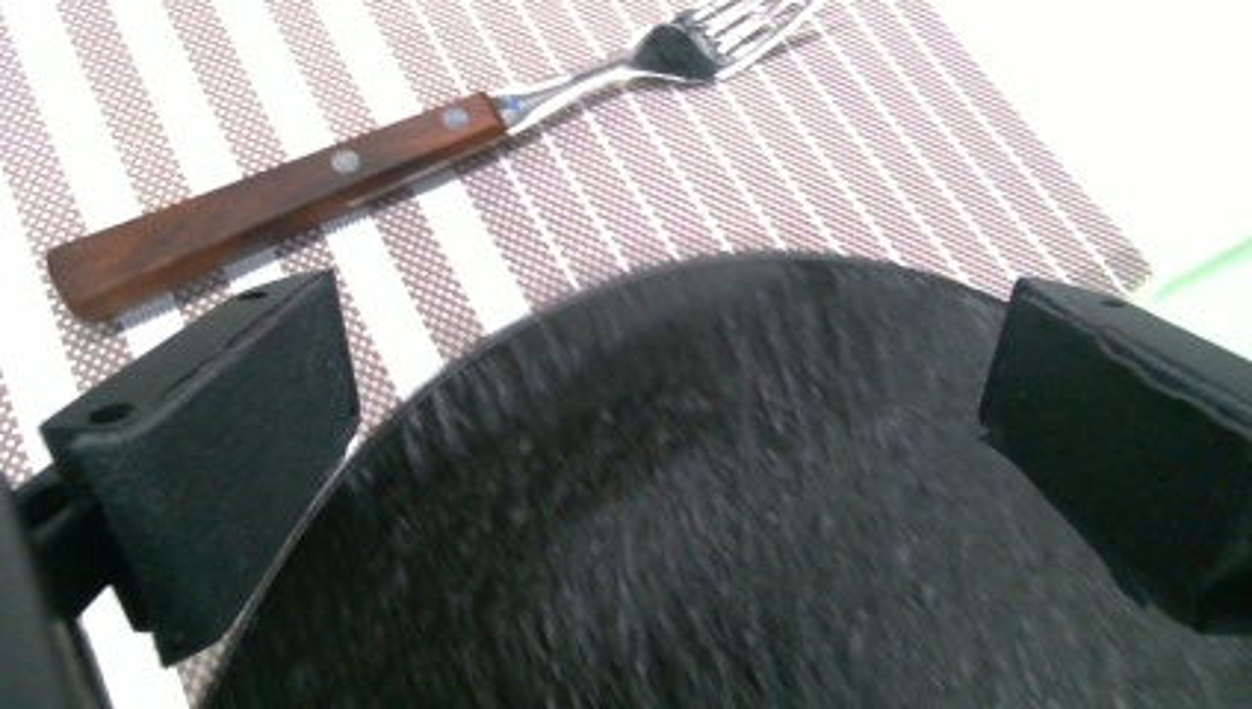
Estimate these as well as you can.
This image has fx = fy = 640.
A gripper closing on the wooden handle needs an opening of about 1.4 cm.
Based on the photo, the length of the wooden handle is estimated at 9.5 cm.
